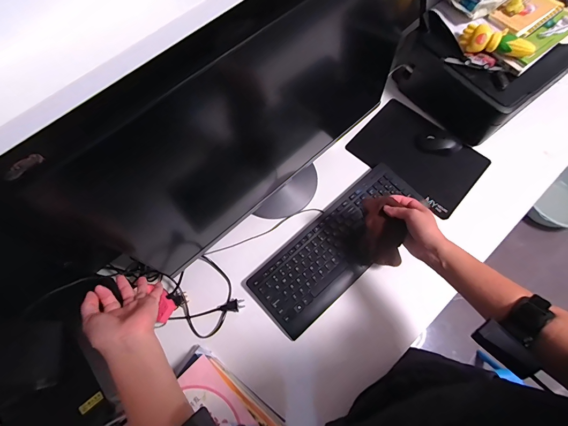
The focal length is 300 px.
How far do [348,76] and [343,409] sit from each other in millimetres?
742

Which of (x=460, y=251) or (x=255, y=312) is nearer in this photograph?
(x=460, y=251)

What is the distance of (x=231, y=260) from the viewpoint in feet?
2.164

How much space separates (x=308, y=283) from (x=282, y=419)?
0.795ft

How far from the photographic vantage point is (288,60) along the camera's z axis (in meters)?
0.757

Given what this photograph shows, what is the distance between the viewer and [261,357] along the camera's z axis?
1.919 ft

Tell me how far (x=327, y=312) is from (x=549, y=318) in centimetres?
35.5

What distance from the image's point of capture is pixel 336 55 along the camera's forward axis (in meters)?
0.761

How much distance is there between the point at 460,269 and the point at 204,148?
559 millimetres

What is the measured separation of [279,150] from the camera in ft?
2.445

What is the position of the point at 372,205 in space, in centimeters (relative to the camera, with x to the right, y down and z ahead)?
(15.8, -1.4, 54.4)

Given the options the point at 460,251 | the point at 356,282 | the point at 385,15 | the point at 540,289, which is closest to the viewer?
the point at 460,251

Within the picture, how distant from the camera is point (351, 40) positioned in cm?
74.2

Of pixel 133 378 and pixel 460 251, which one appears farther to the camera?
pixel 460 251

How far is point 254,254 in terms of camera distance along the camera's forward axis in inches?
26.37

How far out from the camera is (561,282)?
1322 millimetres

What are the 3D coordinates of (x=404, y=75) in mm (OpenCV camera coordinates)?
(306, -349, 770)

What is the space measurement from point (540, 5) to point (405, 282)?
659 mm

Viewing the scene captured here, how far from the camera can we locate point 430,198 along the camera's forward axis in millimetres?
693

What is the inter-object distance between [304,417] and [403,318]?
26.9cm

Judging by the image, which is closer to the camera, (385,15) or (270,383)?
(270,383)

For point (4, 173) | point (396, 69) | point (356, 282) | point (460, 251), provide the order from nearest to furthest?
point (4, 173) < point (460, 251) < point (356, 282) < point (396, 69)

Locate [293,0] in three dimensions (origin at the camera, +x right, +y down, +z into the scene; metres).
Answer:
(0.018, -0.414, 0.590)
